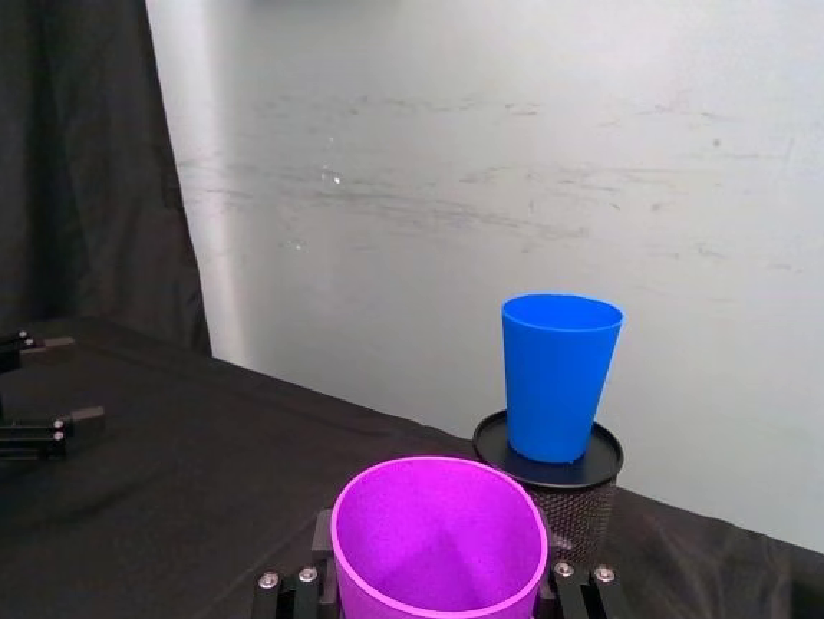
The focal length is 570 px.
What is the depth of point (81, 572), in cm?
36.5
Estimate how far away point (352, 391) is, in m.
0.994
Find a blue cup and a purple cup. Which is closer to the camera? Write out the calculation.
Blue cup: at (560, 336), depth ≈ 27.5 cm
Purple cup: at (439, 539), depth ≈ 16.3 cm
Compare the depths: 16.3 < 27.5
Answer: purple cup
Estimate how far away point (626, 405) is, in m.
0.732
